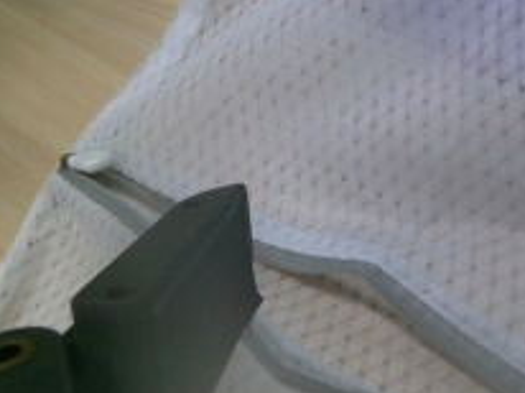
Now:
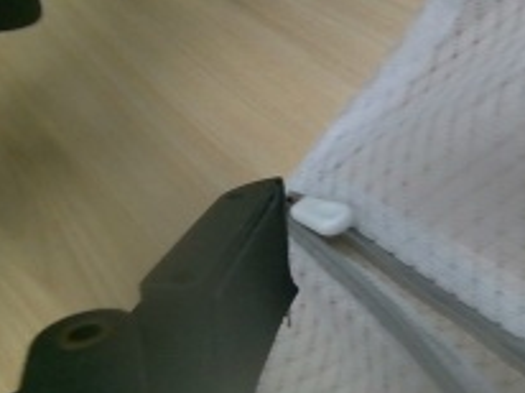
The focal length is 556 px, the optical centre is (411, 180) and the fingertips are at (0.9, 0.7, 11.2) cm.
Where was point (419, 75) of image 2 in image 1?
[174, 63]
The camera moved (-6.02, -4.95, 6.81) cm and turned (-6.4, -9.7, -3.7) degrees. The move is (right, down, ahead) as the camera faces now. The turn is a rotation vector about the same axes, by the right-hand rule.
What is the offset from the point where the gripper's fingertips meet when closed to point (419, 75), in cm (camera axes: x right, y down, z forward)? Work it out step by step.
In image 1: (174, 63)
Lens distortion: small
Without the rotation = (174, 63) rotated by (6.4, 9.7, 3.7) degrees = (283, -7)
Disparity in x = 283 - 419 = -136 px
Pixels from centre = 283 - 411 = -128 px
Depth = (focal length · move right - pixels from centre · move ahead) / disparity = (556 · (-6.02) - (-128) · 6.81) / (-136) = (-3347.12 - (-871.68)) / (-136) = -2475.44 / (-136) = 18.2 cm
Right of the camera = (x - centre x) · depth / focal length = (419 - 411) · 18.2 / 556 = 0.3 cm
Down from the camera = (y - centre y) · depth / focal length = (75 - 180) · 18.2 / 556 = -3.4 cm
From the fingertips = (right, down, depth) - fingertips = (0.3, -3.4, 18.2) - (0.9, 0.7, 11.2) = (-0.6, -4.1, 7.0) cm
Would the fingertips close on that exact spot? no
